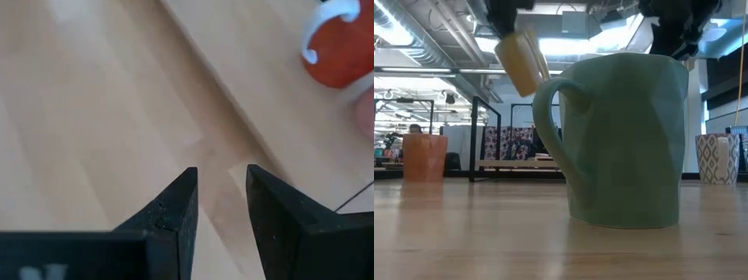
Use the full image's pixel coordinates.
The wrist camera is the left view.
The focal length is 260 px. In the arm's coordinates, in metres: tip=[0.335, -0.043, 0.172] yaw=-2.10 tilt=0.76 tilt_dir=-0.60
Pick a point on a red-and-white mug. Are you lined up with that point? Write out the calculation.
Red-and-white mug: pixel (355, 42)
Where the gripper would land if lowered vertically: (194, 221)
Offset right in the picture ~ 0.146 m
Offset up in the picture ~ 0.153 m
Picture right, in the arm's axes = (cos(yaw), sin(yaw)) = (cos(-2.10), sin(-2.10)) = (-0.505, -0.863)
Picture up, in the arm's axes = (-sin(yaw), cos(yaw)) = (0.863, -0.505)
Move = offset right * picture right + offset up * picture up = 0.146 * (-0.505, -0.863) + 0.153 * (0.863, -0.505) = (0.058, -0.203) m
New position = tip + move = (0.335, -0.043) + (0.058, -0.203) = (0.393, -0.246) m
Length of the move = sqrt(0.058**2 + (-0.203)**2) = 0.211 m
Lined up (within 0.02 m)? 0.211 >= 0.02, so no
